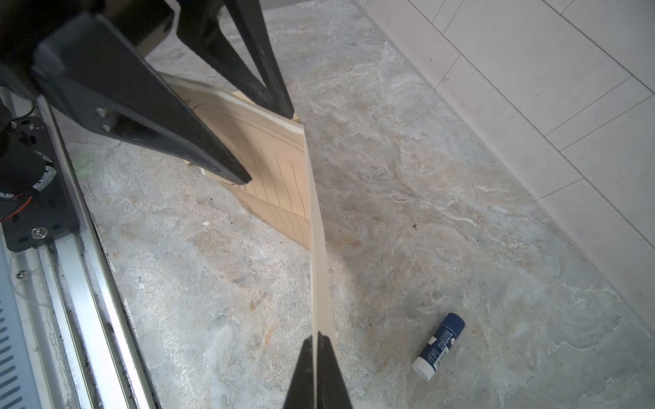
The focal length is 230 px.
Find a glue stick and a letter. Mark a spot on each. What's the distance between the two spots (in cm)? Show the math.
Glue stick: at (439, 345), depth ≈ 32.1 cm
Letter: at (280, 159), depth ≈ 15.3 cm
Difference in the image plane ≈ 28.2 cm
Depth difference = 32.1 - 15.3 = 16.8 cm
Total distance = √(difference in the image plane² + depth difference²) = √(28.2² + 16.8²) = 32.8 cm
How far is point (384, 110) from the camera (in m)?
0.502
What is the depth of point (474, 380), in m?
0.335
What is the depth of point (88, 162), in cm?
35.7
